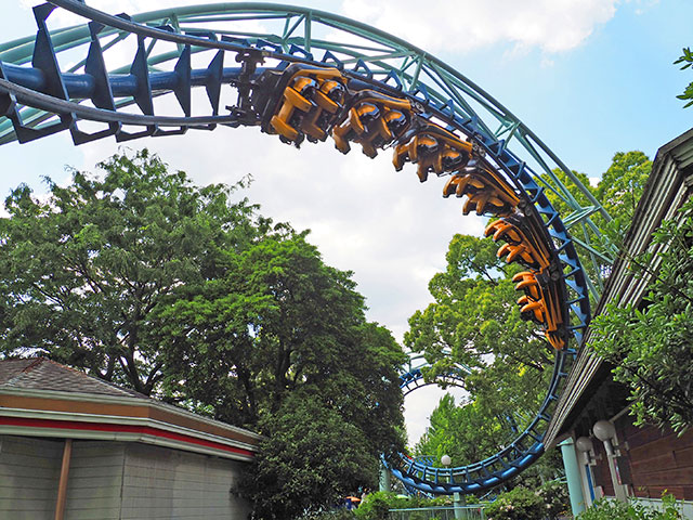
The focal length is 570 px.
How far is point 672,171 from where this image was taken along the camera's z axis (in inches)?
133

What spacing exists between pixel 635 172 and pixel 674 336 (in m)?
20.9

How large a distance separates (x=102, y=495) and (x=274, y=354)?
38.2 ft

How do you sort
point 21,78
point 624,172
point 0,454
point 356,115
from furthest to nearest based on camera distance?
point 624,172 > point 356,115 > point 0,454 > point 21,78

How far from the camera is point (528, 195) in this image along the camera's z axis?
48.2 ft

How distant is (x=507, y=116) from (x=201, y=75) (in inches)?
348

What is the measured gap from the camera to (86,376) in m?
11.0

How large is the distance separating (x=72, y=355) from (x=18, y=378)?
10070 millimetres

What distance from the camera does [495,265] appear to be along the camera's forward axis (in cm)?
2397

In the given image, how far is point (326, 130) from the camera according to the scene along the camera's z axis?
34.0 feet

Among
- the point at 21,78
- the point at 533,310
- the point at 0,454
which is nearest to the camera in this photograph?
the point at 21,78

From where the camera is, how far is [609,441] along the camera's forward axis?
392 inches

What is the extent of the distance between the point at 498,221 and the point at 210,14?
28.6ft

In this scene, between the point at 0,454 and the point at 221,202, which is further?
the point at 221,202

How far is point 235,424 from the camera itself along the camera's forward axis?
19.6 metres

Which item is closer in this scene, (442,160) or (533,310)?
(442,160)

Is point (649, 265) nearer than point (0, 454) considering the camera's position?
Yes

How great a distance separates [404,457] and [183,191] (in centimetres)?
1779

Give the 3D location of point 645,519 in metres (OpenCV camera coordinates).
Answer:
(2.64, 2.29, 5.03)

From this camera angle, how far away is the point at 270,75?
9.45 m

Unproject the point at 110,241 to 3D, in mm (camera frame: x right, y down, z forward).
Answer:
(-8149, -656, 19719)

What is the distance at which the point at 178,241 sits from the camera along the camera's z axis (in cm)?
1992

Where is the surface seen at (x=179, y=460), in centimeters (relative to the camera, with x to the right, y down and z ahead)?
(-319, 382, 1085)
